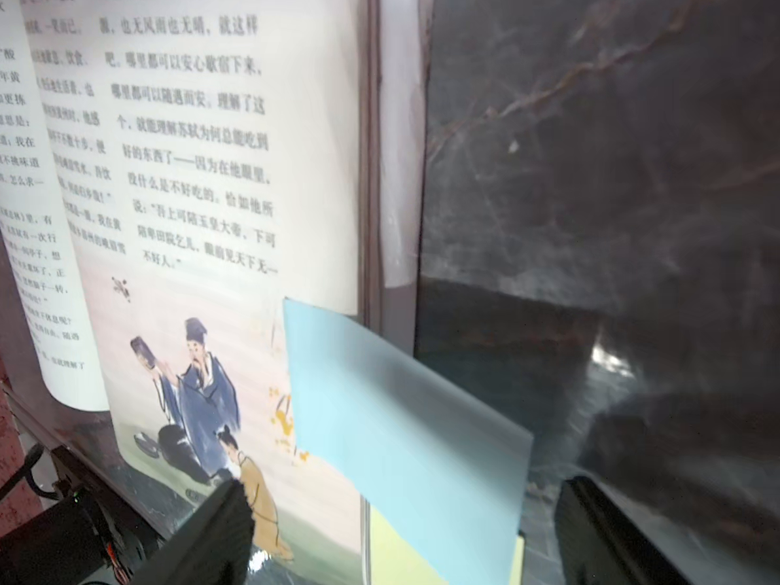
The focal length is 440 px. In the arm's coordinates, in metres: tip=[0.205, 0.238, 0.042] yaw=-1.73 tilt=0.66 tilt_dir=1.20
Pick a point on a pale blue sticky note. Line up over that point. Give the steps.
Pale blue sticky note: at (390, 447)
Where the gripper would land: (478, 419)
Error right in the image ~ -0.021 m
Error up in the image ~ -0.013 m
Image right, in the arm's axes = (cos(yaw), sin(yaw)) = (cos(-1.73), sin(-1.73)) = (-0.159, -0.987)
Image up, in the arm's axes = (-sin(yaw), cos(yaw)) = (0.987, -0.159)
Move = error right * image right + error up * image up = -0.021 * (-0.159, -0.987) + (-0.013) * (0.987, -0.159) = (-0.009, 0.023) m
Goal = tip + move = (0.205, 0.238) + (-0.009, 0.023) = (0.196, 0.261) m
Distance to move = sqrt((-0.009)**2 + 0.023**2) = 0.025 m
Lined up to begin with (within 0.02 m)? 0.025 >= 0.02, so no
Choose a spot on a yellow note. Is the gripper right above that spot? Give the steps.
Yellow note: at (431, 576)
Where the gripper would land: (478, 419)
Error right in the image ~ -0.010 m
Error up in the image ~ -0.061 m
Image right, in the arm's axes = (cos(yaw), sin(yaw)) = (cos(-1.73), sin(-1.73)) = (-0.159, -0.987)
Image up, in the arm's axes = (-sin(yaw), cos(yaw)) = (0.987, -0.159)
Move = error right * image right + error up * image up = -0.010 * (-0.159, -0.987) + (-0.061) * (0.987, -0.159) = (-0.059, 0.020) m
Goal = tip + move = (0.205, 0.238) + (-0.059, 0.020) = (0.146, 0.258) m
Distance to move = sqrt((-0.059)**2 + 0.020**2) = 0.062 m
Lined up (within 0.02 m)? 0.062 >= 0.02, so no
